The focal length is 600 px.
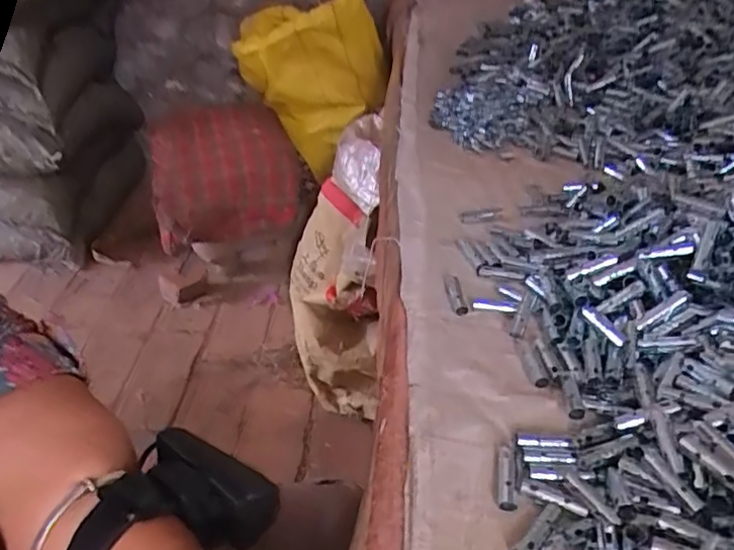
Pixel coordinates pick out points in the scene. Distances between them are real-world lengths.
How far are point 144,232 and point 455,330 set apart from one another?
2.961 feet

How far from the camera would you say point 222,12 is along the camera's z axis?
1.10 metres

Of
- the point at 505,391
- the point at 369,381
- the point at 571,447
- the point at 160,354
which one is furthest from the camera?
the point at 160,354

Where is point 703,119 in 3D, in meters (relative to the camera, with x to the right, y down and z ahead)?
(0.379, -0.175, 0.674)

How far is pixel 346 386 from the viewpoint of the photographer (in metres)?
0.95

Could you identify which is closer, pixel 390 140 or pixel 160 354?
pixel 390 140

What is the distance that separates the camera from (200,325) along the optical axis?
110.3 centimetres

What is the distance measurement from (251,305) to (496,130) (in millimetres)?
639

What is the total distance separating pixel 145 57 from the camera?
124.5 cm

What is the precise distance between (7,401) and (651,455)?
0.35 metres

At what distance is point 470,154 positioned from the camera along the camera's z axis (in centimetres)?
65.7

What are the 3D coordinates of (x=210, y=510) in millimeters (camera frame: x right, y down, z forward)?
(-71, 107, 271)

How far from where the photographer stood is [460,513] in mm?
346

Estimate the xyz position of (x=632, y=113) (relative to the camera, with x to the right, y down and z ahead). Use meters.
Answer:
(0.298, -0.181, 0.671)

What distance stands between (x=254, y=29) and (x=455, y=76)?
443mm

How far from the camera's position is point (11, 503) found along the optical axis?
0.27m

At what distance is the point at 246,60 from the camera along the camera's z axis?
0.97 metres

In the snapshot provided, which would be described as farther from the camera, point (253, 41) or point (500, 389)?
point (253, 41)

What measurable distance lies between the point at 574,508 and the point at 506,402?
82 mm

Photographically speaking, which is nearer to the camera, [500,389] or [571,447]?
[571,447]

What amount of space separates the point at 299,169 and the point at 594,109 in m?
0.53

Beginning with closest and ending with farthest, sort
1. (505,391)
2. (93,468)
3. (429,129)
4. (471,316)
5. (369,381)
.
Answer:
1. (93,468)
2. (505,391)
3. (471,316)
4. (429,129)
5. (369,381)

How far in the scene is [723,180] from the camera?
0.54m
